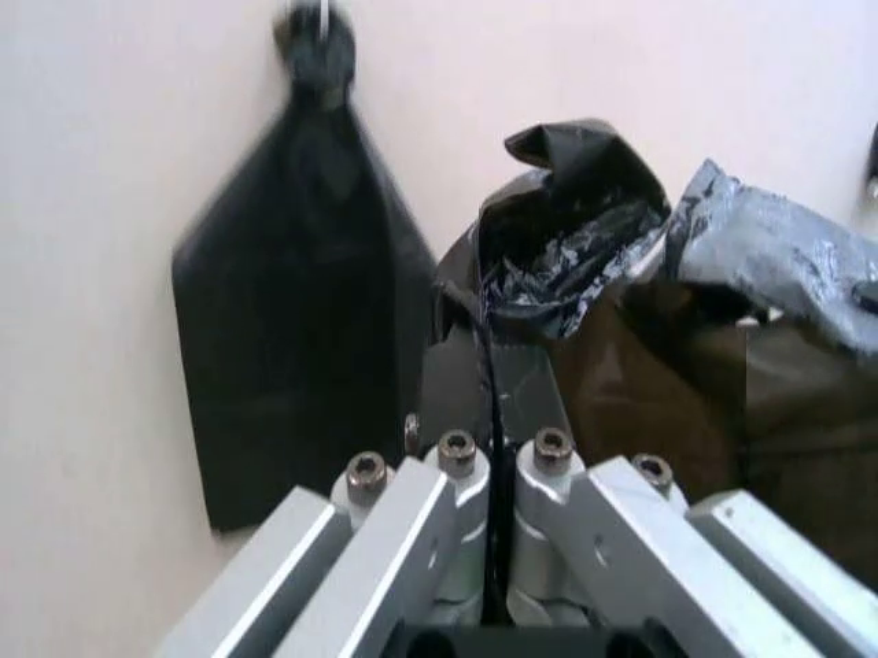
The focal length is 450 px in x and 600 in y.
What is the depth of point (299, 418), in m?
0.475
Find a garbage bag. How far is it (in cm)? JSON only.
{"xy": [303, 273], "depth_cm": 44.3}
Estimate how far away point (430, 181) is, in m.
0.525
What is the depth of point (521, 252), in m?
0.139
